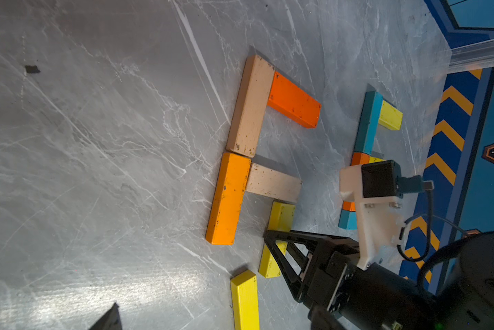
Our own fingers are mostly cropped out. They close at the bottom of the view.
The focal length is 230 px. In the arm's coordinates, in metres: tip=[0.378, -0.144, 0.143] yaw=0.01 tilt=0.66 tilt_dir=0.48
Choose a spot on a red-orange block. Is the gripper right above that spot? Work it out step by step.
Red-orange block: at (293, 99)
Where the gripper would land: (135, 229)
Offset right in the image ≈ 0.177 m
Offset up in the image ≈ 0.112 m
Image right, in the arm's axes = (cos(yaw), sin(yaw)) = (cos(0.01), sin(0.01)) = (1.000, 0.010)
Image up, in the arm's axes = (-sin(yaw), cos(yaw)) = (-0.010, 1.000)
Move = offset right * image right + offset up * image up = 0.177 * (1.000, 0.010) + 0.112 * (-0.010, 1.000) = (0.176, 0.114) m
Goal = tip + move = (0.378, -0.144) + (0.176, 0.114) = (0.554, -0.030) m
Distance to move = sqrt(0.176^2 + 0.114^2) = 0.210 m
Lined up (within 0.02 m)? 0.210 >= 0.02, so no
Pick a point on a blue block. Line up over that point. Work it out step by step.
Blue block: at (368, 123)
Where the gripper would land: (135, 229)
Offset right in the image ≈ 0.361 m
Offset up in the image ≈ 0.096 m
Image right, in the arm's axes = (cos(yaw), sin(yaw)) = (cos(0.01), sin(0.01)) = (1.000, 0.010)
Image up, in the arm's axes = (-sin(yaw), cos(yaw)) = (-0.010, 1.000)
Move = offset right * image right + offset up * image up = 0.361 * (1.000, 0.010) + 0.096 * (-0.010, 1.000) = (0.360, 0.100) m
Goal = tip + move = (0.378, -0.144) + (0.360, 0.100) = (0.738, -0.044) m
Distance to move = sqrt(0.360^2 + 0.100^2) = 0.374 m
Already lined up (within 0.02 m)? 0.374 >= 0.02, so no
